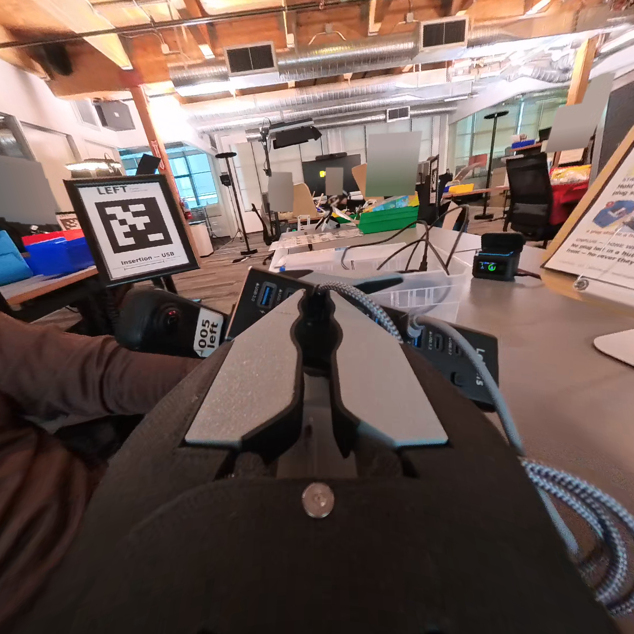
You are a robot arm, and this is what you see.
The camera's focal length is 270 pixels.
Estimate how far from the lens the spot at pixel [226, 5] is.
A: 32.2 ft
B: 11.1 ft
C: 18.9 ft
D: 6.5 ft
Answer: B
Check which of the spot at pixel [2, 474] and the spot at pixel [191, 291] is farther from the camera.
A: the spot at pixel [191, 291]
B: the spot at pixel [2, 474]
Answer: A
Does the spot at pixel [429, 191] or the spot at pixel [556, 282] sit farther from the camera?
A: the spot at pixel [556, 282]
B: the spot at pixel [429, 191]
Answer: B
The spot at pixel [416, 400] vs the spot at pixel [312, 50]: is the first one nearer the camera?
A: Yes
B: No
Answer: A
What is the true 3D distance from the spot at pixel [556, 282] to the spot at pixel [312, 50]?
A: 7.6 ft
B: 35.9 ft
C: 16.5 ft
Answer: C
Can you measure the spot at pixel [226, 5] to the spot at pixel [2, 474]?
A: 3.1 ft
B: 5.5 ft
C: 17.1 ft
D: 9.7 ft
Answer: C
